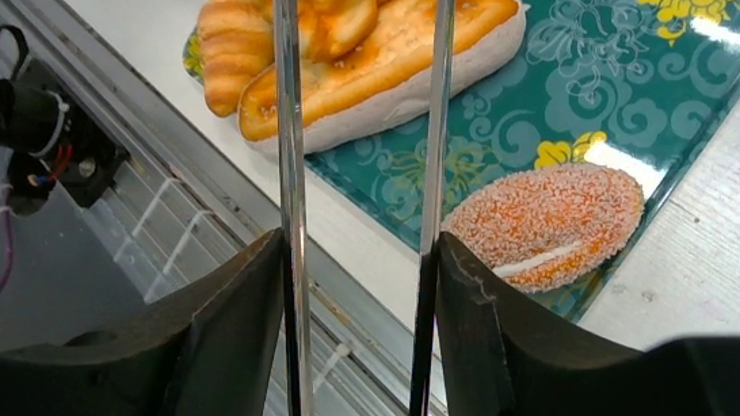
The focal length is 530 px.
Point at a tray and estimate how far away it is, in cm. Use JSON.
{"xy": [601, 12], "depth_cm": 32.0}
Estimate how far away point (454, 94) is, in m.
0.34
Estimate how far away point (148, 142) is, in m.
0.49
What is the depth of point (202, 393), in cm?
7.8
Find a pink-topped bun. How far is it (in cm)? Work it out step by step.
Location: (545, 221)
Edges: (521, 172), (580, 275)
Span in pixels = sqrt((580 - 521)**2 + (275 - 172)**2) = 119 px
Actual span ~ 6.0 cm
Depth = focal length * actual span / span in pixels = 530 * 6.0 / 119 = 26.7 cm
